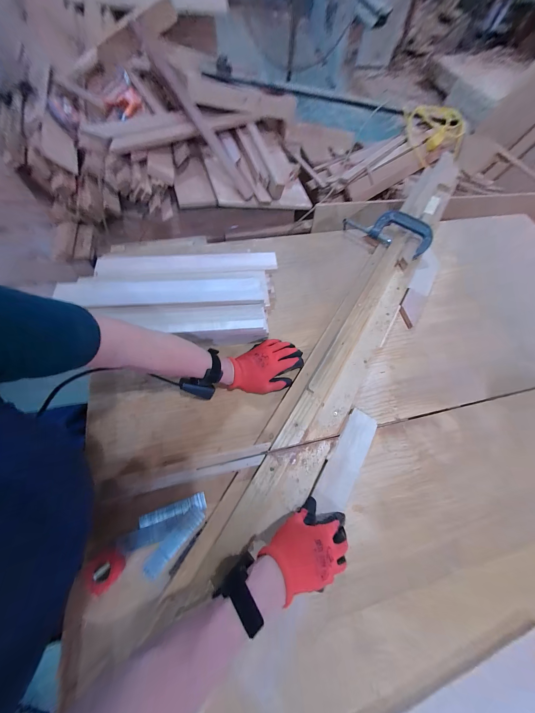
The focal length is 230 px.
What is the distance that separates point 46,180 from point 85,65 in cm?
52.0

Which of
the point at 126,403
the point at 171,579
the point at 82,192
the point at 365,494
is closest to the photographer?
the point at 171,579

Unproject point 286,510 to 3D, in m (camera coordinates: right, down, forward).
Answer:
(0.034, 0.274, 0.403)

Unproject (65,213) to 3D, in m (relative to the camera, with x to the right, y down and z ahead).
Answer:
(-0.727, -0.517, 0.819)

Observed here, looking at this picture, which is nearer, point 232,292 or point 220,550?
point 220,550

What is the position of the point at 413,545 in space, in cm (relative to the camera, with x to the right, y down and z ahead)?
(26.3, 34.2, 41.1)

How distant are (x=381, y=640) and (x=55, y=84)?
5.301 feet

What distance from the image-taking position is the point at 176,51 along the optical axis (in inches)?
38.79

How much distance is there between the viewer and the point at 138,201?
868mm

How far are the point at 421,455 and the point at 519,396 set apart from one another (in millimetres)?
319

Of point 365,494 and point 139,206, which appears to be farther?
point 139,206

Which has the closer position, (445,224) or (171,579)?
(171,579)

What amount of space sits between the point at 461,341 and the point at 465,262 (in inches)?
13.10

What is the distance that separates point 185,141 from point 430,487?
1.356m

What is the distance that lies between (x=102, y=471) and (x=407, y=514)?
0.585 metres

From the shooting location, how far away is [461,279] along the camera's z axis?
71.3 centimetres

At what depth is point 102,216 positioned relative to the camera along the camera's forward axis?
2.788ft

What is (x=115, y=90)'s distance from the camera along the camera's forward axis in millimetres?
855

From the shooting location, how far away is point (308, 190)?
4.137ft

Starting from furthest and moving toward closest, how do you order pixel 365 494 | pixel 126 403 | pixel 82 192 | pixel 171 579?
pixel 82 192
pixel 126 403
pixel 365 494
pixel 171 579

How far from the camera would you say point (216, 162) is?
95.1 cm

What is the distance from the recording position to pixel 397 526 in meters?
0.424

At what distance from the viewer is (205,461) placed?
1.360 feet
